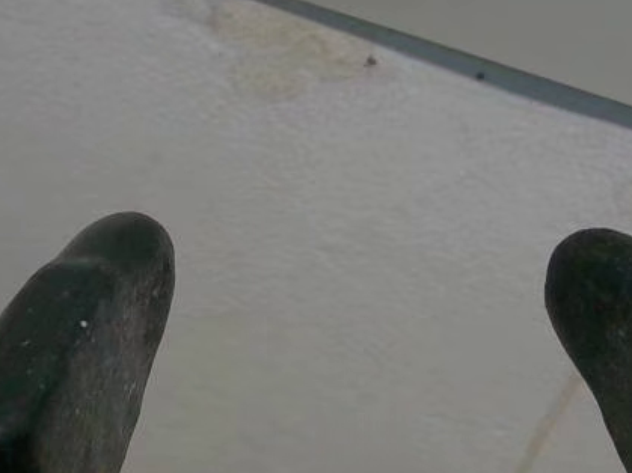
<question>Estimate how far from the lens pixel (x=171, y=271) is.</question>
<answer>I'd say 10.2 cm.</answer>
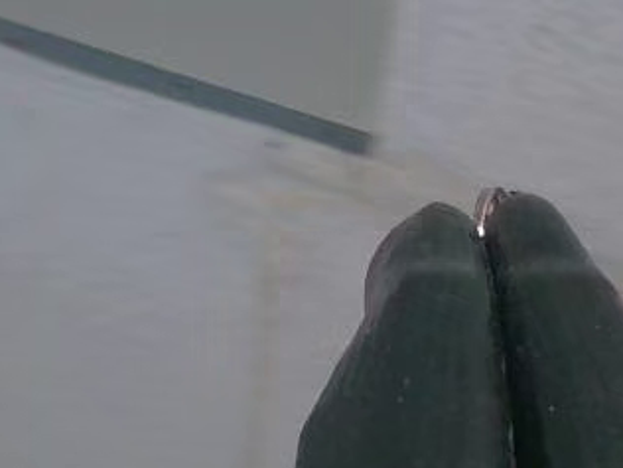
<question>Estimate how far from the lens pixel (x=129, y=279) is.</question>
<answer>I'd say 32.9 cm.</answer>
